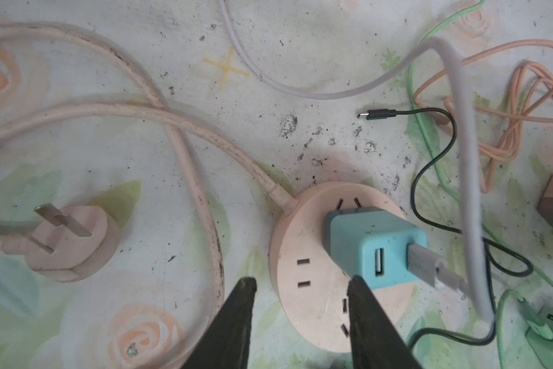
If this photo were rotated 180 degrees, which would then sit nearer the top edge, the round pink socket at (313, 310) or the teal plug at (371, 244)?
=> the round pink socket
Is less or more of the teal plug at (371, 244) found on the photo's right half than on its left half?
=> more
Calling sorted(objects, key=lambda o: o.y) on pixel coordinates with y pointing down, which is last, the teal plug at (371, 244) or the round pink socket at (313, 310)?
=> the round pink socket
